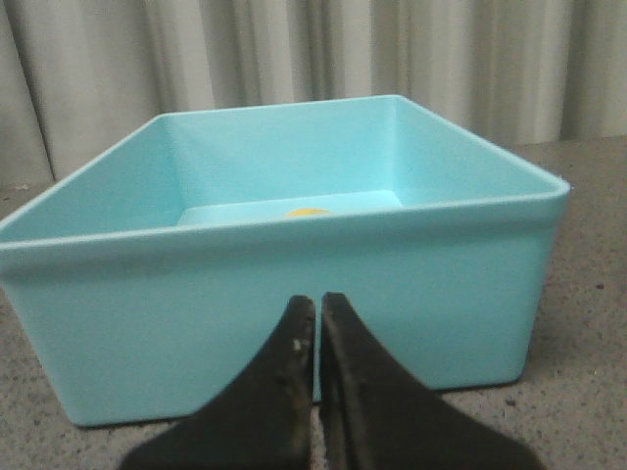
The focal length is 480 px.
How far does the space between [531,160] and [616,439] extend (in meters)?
0.440

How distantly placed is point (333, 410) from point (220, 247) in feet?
0.374

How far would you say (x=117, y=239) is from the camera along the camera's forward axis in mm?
184

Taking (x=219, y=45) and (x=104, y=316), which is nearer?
(x=104, y=316)

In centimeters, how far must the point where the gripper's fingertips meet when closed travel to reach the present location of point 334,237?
7.9

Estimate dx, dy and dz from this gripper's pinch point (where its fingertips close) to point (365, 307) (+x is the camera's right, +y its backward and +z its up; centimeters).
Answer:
(2.3, -9.1, -0.7)

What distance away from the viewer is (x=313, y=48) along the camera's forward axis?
2.093 feet

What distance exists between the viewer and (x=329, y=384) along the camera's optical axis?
0.297 feet

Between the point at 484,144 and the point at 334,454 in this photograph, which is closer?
the point at 334,454

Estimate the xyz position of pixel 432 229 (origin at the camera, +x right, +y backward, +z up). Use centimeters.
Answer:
(4.7, -19.2, -0.6)

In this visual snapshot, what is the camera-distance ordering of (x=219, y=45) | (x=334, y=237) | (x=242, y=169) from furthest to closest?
(x=219, y=45), (x=242, y=169), (x=334, y=237)

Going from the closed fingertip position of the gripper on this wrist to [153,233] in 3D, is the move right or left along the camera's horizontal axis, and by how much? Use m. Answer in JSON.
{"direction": "left", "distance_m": 0.061}

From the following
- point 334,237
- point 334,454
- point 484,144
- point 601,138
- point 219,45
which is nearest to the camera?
point 334,454

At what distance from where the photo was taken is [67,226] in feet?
0.835

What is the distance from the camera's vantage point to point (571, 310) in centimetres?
29.3

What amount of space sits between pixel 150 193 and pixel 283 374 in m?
0.348

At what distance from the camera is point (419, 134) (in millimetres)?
394

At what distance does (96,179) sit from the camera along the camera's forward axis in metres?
0.299

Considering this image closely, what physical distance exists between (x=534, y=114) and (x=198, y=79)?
0.449m

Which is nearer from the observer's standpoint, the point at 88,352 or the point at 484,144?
the point at 88,352

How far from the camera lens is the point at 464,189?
302 mm

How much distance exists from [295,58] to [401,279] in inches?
18.80

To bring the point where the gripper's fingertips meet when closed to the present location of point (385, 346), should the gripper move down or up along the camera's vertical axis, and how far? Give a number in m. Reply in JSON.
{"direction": "down", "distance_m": 0.026}

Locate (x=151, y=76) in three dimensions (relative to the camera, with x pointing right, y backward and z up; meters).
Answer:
(-0.215, -0.641, 0.183)

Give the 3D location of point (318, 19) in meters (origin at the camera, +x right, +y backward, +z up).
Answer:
(0.006, -0.632, 0.256)

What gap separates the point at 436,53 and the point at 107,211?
490mm

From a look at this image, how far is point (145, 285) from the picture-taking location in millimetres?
194
